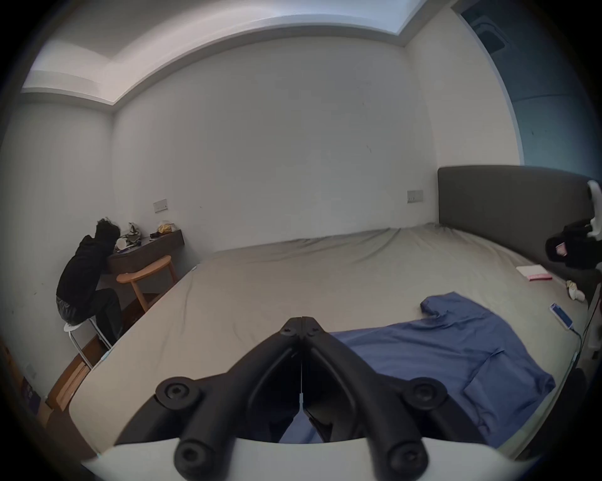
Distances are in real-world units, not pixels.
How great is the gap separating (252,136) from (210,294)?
1092 mm

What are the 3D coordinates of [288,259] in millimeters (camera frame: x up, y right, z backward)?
(-104, -71, -1020)

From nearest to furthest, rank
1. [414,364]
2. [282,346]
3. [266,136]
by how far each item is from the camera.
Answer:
[282,346], [414,364], [266,136]

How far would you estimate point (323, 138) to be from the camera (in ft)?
3.767

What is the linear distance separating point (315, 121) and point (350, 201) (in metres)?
0.659

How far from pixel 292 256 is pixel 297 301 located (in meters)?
0.450

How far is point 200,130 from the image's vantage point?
1.089 metres

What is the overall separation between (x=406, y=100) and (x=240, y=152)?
4.805 ft

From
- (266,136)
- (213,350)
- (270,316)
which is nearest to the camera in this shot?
(213,350)

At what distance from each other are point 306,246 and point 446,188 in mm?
1246

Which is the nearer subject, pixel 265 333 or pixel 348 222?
pixel 265 333

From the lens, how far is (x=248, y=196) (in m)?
1.253

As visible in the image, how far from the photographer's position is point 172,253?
1.369 meters

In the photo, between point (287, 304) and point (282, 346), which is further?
point (287, 304)

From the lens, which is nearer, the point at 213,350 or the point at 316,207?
the point at 213,350

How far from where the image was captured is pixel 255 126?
1.110 m

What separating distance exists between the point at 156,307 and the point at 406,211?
1784mm

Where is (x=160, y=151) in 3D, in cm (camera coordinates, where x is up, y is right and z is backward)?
(78.9, -122.9, -110.6)

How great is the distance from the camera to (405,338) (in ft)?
1.199

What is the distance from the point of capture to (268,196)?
4.125ft

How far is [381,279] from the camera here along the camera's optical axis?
26.14 inches

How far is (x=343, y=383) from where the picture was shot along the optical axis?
0.177ft

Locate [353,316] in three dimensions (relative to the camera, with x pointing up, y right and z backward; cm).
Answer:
(-23.1, 16.1, -49.9)
